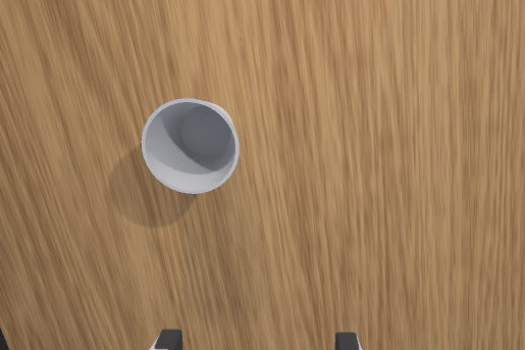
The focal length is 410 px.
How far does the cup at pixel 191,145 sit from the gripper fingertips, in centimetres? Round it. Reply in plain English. Straight-line range from the fingertips to the cup at pixel 191,145: 30cm.
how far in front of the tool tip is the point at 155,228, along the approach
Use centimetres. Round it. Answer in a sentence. Only counting the approach direction, the point at 155,228 is forward of the fingertip plane by 29cm.
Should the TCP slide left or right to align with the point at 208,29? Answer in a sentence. To center on the point at 208,29, the arm must translate left.
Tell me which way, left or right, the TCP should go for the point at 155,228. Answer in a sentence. Horizontally, the point at 155,228 is offset from the gripper to the left.
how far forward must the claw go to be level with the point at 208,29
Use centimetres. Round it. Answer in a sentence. Projected onto the approach axis, the distance from the fingertips to the point at 208,29 comes to 29cm.
